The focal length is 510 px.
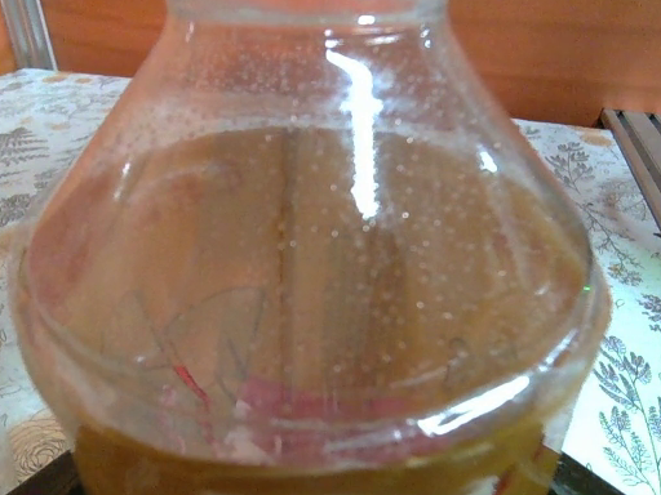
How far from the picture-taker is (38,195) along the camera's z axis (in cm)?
34.6

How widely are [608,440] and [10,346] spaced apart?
261mm

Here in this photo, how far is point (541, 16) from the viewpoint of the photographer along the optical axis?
1.696 ft

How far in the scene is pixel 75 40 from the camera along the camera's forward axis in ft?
2.16

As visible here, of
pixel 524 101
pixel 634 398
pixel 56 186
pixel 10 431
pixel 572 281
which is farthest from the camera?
pixel 524 101

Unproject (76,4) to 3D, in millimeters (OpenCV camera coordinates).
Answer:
(-325, -312, 631)

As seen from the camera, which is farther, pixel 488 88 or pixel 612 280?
pixel 488 88

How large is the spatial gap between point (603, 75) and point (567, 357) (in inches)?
16.27

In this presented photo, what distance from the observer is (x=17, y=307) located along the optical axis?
0.24 meters

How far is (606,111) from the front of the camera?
545 millimetres

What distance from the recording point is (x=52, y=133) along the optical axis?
454mm

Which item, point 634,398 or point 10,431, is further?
point 634,398

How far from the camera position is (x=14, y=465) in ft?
0.57

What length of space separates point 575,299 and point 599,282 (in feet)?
0.09

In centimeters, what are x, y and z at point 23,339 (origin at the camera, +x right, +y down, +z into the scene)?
(-14.4, 4.3, 22.5)

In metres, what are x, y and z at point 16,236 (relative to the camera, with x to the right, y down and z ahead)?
(-0.193, -0.007, 0.298)

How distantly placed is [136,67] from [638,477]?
26.50 inches

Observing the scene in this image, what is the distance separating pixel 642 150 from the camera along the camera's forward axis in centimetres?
46.2

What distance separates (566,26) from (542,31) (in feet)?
0.07

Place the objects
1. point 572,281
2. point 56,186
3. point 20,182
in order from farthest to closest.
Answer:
point 20,182 → point 56,186 → point 572,281

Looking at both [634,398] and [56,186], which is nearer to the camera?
[634,398]

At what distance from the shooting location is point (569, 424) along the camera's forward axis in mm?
204

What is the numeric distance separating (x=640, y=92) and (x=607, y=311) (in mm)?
376
